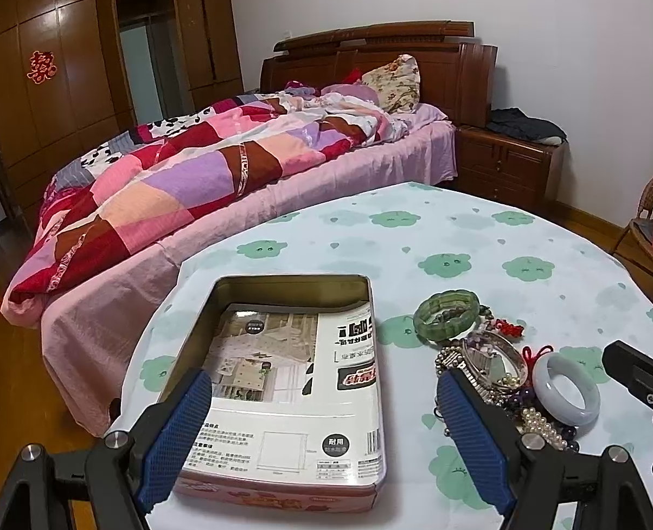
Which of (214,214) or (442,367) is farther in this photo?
(214,214)

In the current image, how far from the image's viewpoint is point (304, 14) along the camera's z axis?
221.3 centimetres

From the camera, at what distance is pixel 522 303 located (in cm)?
30.7

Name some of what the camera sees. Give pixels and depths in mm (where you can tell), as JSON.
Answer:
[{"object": "open pink tin box", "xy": [297, 373], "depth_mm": 267}, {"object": "green bangle", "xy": [447, 315]}, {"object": "pale white-lavender bangle", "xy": [565, 387]}]

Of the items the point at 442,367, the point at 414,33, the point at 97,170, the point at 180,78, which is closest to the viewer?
the point at 442,367

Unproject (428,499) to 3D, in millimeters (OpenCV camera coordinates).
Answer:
(66, 149, 167)

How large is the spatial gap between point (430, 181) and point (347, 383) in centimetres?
138.8

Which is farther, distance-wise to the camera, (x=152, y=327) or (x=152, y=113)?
(x=152, y=113)

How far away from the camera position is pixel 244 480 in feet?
0.506

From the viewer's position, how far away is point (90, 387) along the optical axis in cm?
68.8

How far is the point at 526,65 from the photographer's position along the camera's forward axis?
4.377 feet

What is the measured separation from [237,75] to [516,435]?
151.55 inches

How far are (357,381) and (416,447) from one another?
0.072 m

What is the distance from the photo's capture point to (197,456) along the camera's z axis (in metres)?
0.195

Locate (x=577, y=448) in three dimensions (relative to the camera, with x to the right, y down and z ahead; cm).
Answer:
(18.4, 13.0, 16.3)

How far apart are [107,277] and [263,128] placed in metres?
0.829

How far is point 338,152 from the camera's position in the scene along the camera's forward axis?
1220mm

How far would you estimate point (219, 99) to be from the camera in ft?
10.063
